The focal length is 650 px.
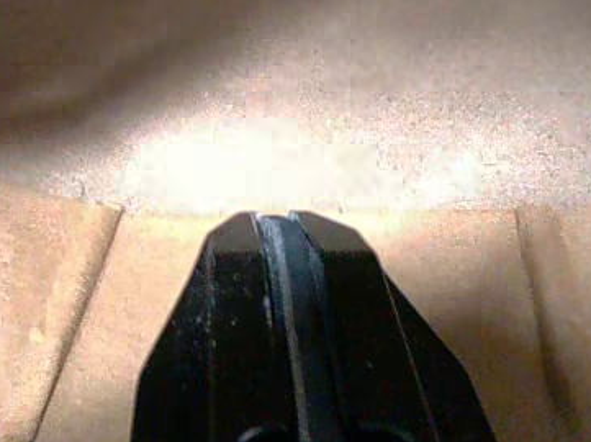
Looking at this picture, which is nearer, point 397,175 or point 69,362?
point 69,362

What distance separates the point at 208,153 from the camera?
0.425 ft

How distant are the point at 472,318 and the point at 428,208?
2.5 centimetres

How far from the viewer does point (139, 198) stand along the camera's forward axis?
111mm

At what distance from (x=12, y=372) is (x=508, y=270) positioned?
0.079 meters

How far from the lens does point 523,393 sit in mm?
93

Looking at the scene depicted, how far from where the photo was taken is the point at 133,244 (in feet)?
0.341

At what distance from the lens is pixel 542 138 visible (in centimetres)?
13.0

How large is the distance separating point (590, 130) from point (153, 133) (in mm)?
85

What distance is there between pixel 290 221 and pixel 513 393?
0.125 ft

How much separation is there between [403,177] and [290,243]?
0.050 m

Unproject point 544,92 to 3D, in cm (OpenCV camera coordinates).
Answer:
(5.0, -2.6, 13.4)

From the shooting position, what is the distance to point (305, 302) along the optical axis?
71mm

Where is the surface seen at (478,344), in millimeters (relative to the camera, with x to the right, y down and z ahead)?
(27, 18, 102)

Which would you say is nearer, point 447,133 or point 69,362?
point 69,362

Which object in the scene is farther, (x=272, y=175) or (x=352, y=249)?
(x=272, y=175)

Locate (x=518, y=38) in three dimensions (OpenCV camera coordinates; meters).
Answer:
(0.044, -0.037, 0.132)

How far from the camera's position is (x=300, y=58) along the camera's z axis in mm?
137

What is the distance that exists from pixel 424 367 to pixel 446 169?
0.073 metres

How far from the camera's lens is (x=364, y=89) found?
134mm

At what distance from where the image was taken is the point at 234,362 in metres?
0.064
